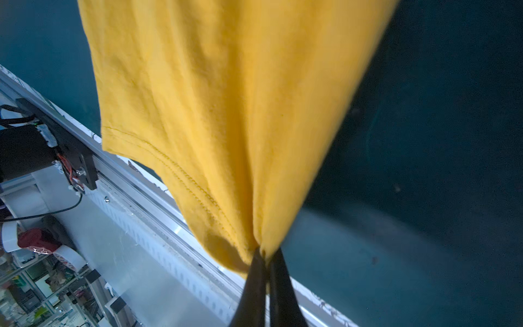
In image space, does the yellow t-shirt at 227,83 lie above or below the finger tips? above
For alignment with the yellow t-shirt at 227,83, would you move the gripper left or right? left
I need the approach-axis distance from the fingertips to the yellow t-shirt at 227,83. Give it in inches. 1 in
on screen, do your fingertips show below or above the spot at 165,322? above
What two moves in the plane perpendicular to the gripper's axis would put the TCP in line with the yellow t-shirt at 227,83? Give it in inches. 1 in to the left; 3 in up
